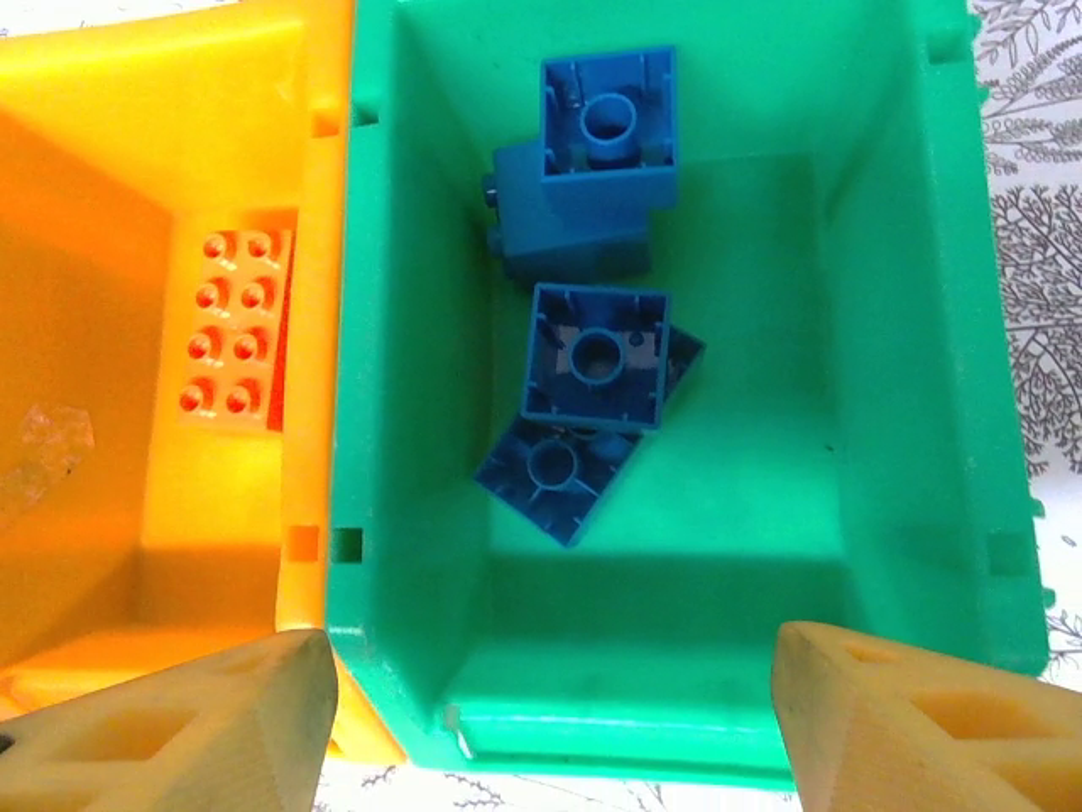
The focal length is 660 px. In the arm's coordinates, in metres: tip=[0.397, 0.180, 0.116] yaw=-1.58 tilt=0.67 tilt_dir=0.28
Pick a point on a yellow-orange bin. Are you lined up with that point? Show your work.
Yellow-orange bin: at (166, 139)
Where the gripper would land if lowered straight down: (624, 597)
Gap right in the picture ≈ -0.120 m
Gap up in the picture ≈ 0.129 m
Picture right, in the arm's axes = (cos(yaw), sin(yaw)) = (cos(-1.58), sin(-1.58)) = (-0.009, -1.000)
Picture up, in the arm's axes = (-sin(yaw), cos(yaw)) = (1.000, -0.009)
Move = gap right · picture right + gap up · picture up = -0.120 · (-0.009, -1.000) + 0.129 · (1.000, -0.009) = (0.130, 0.119) m
Target = tip + move = (0.397, 0.180) + (0.130, 0.119) = (0.527, 0.299) m
Distance to move = √(0.130² + 0.119²) = 0.176 m
Lined up (within 0.02 m)? 0.176 ≥ 0.02, so no
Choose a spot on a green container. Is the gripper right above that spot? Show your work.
Green container: at (832, 474)
Where the gripper would land if lowered straight down: (624, 597)
Gap right in the picture ≈ 0.058 m
Gap up in the picture ≈ 0.033 m
Picture right, in the arm's axes = (cos(yaw), sin(yaw)) = (cos(-1.58), sin(-1.58)) = (-0.009, -1.000)
Picture up, in the arm's axes = (-sin(yaw), cos(yaw)) = (1.000, -0.009)
Move = gap right · picture right + gap up · picture up = 0.058 · (-0.009, -1.000) + 0.033 · (1.000, -0.009) = (0.032, -0.058) m
Target = tip + move = (0.397, 0.180) + (0.032, -0.058) = (0.429, 0.122) m
Distance to move = √(0.032² + (-0.058)²) = 0.066 m
Lined up (within 0.02 m)? 0.066 ≥ 0.02, so no
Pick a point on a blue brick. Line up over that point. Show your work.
Blue brick: at (599, 339)
Where the gripper would land if lowered straight down: (624, 597)
Gap right in the picture ≈ 0.000 m
Gap up in the picture ≈ 0.063 m
Picture right, in the arm's axes = (cos(yaw), sin(yaw)) = (cos(-1.58), sin(-1.58)) = (-0.009, -1.000)
Picture up, in the arm's axes = (-sin(yaw), cos(yaw)) = (1.000, -0.009)
Move = gap right · picture right + gap up · picture up = 0.000 · (-0.009, -1.000) + 0.063 · (1.000, -0.009) = (0.063, -0.001) m
Target = tip + move = (0.397, 0.180) + (0.063, -0.001) = (0.460, 0.179) m
Distance to move = √(0.063² + (-0.001)²) = 0.063 m
Lined up before moving (within 0.02 m)? 0.063 ≥ 0.02, so no
